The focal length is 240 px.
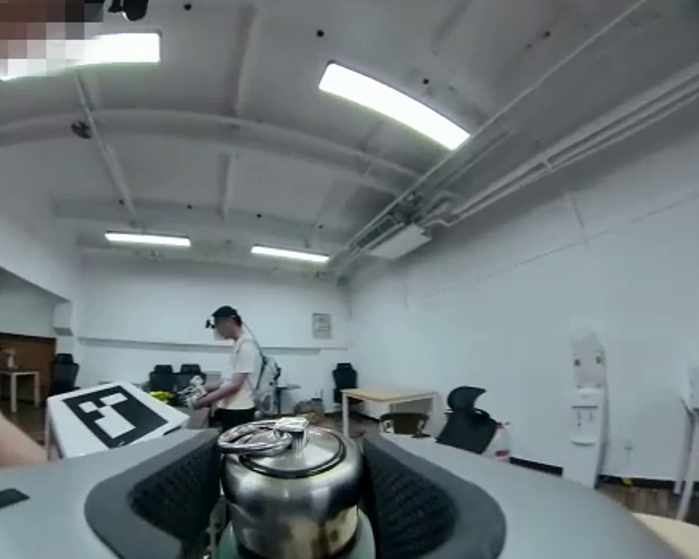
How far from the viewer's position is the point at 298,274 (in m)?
4.999

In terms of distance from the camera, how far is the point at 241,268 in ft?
14.637

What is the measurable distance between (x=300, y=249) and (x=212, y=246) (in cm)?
172.7

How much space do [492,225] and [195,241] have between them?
14.612 ft

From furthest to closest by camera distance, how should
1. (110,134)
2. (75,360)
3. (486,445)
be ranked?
(75,360) → (110,134) → (486,445)

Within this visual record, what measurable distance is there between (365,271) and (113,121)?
14.761 ft

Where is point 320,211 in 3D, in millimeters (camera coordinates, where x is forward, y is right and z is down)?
(3611, -407, -1036)

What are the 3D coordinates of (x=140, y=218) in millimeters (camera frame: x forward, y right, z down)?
(2946, -3236, -1109)

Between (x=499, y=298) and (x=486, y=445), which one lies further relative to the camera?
(x=499, y=298)

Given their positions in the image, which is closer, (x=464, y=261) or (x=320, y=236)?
(x=464, y=261)

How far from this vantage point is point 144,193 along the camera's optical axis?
2.544m

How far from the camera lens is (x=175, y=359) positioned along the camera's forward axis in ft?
11.159

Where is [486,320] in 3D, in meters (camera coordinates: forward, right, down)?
(2.653, 1.570, 0.426)

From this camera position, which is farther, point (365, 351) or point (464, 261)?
point (365, 351)

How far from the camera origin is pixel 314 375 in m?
4.569

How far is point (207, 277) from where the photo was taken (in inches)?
160.86

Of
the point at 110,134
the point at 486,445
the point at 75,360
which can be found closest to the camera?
the point at 486,445

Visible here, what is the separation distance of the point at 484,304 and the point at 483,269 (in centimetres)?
40.4

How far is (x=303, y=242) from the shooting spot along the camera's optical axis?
400.4 cm

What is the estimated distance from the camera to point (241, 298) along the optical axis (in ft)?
14.083

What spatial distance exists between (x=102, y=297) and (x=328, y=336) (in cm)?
461.9

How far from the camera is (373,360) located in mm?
4290

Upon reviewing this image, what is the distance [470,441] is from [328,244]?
3623mm
